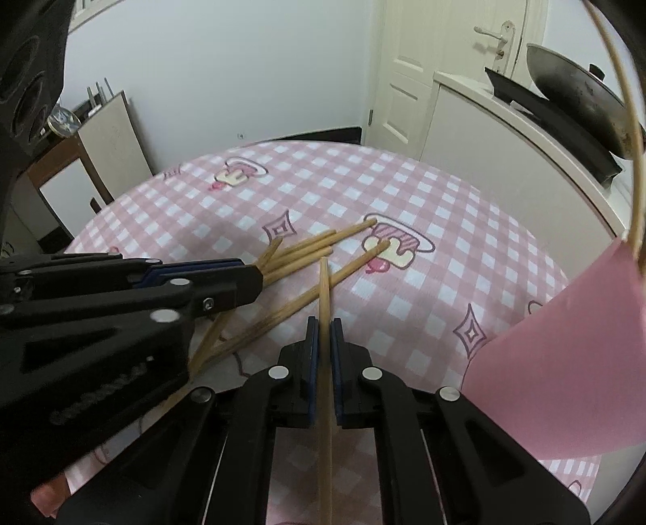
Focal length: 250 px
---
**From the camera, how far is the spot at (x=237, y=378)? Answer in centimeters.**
About 11.3 cm.

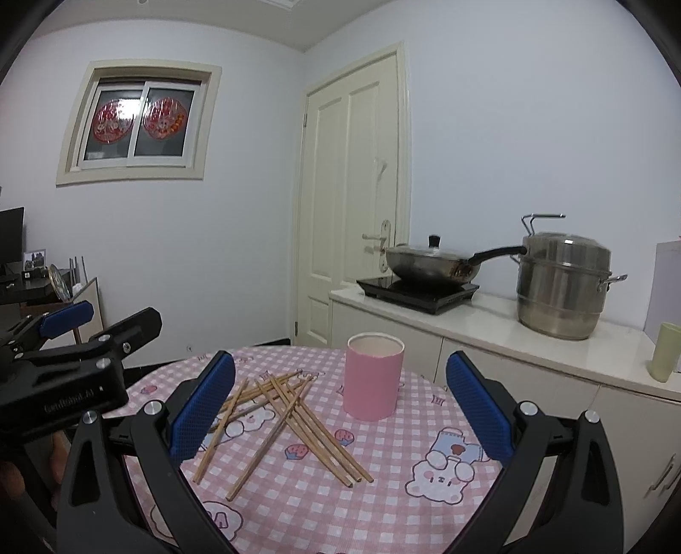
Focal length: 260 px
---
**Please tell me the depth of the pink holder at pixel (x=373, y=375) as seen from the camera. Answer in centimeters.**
Somewhere near 32.2 cm.

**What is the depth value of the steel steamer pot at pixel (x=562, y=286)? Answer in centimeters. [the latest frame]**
Its depth is about 42.9 cm.

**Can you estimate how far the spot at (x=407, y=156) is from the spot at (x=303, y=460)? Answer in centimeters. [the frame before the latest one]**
They're about 135.8 cm apart.

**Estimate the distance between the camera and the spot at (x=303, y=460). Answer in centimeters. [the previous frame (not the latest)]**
Roughly 9.1 cm from the viewpoint.

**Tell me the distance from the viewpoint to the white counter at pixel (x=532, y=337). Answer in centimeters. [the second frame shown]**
I'd say 46.7 cm.

